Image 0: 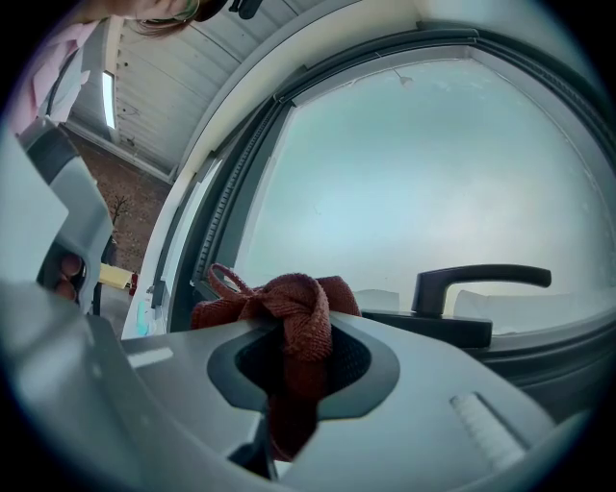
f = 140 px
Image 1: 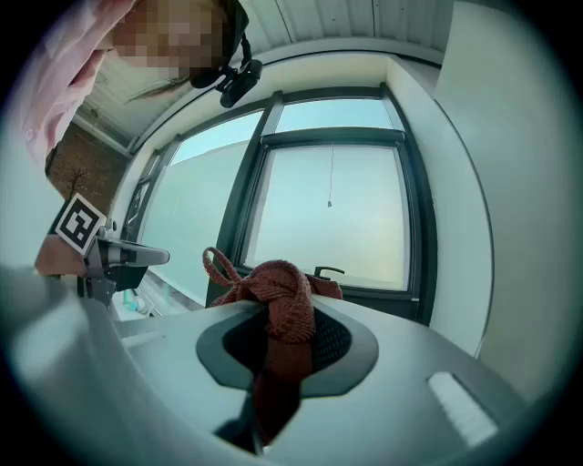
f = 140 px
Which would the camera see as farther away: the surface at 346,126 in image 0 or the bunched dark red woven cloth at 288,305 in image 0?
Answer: Given the surface at 346,126 in image 0 and the bunched dark red woven cloth at 288,305 in image 0, the farther one from the lens is the surface at 346,126 in image 0.
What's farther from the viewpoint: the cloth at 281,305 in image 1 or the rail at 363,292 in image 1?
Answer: Between the cloth at 281,305 in image 1 and the rail at 363,292 in image 1, the one lying at greater depth is the rail.
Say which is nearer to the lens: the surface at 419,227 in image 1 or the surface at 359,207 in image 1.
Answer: For the surface at 419,227 in image 1 versus the surface at 359,207 in image 1, closer to the camera is the surface at 419,227 in image 1.
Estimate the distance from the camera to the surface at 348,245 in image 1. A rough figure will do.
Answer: The depth of the surface at 348,245 in image 1 is 0.60 m.
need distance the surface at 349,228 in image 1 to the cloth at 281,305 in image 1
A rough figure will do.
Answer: Straight-line distance, the surface at 349,228 in image 1 to the cloth at 281,305 in image 1: 0.60 m.
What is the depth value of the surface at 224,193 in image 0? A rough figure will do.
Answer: Looking through the camera, the surface at 224,193 in image 0 is about 0.34 m away.
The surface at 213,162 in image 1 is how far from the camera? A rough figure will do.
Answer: Looking through the camera, the surface at 213,162 in image 1 is about 1.05 m away.
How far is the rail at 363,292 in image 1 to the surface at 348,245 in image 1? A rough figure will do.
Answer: The actual distance between the rail at 363,292 in image 1 and the surface at 348,245 in image 1 is close to 0.22 m.
